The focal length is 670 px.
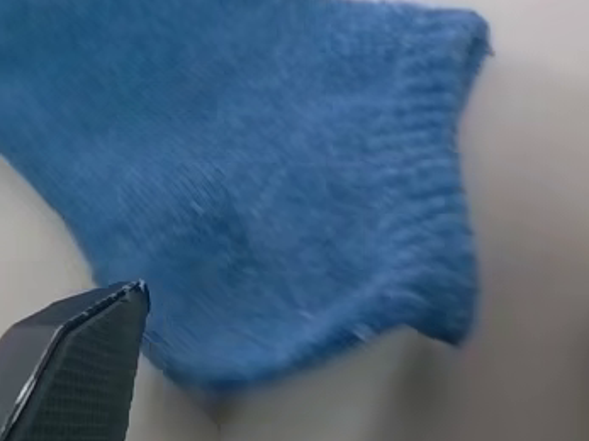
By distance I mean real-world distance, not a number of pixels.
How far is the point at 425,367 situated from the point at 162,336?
0.04m

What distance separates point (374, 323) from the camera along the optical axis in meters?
0.09

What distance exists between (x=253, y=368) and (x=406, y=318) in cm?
2.5

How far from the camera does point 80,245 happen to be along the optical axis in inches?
5.20

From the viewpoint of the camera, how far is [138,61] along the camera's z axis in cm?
14.8

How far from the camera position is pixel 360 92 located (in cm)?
12.3

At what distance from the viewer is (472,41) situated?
0.12 m

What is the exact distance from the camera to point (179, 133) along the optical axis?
13.5cm

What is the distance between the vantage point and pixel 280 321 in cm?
10.5

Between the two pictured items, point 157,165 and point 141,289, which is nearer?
point 141,289

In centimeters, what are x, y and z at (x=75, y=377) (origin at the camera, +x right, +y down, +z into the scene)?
(-2.4, 1.7, 7.4)

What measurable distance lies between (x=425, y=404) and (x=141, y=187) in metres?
0.07

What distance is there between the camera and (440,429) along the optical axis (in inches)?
3.81

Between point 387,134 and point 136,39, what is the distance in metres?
0.07

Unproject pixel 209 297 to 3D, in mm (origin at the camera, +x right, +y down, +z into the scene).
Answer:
(-14, 13, 113)

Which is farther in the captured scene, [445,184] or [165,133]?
[165,133]

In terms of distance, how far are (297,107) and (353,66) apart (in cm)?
1.3

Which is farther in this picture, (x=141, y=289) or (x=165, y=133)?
(x=165, y=133)

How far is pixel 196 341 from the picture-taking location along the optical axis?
4.30 inches

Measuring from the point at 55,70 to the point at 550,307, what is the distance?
0.12 m

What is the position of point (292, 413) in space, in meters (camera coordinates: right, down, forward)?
(0.000, 0.030, 0.105)
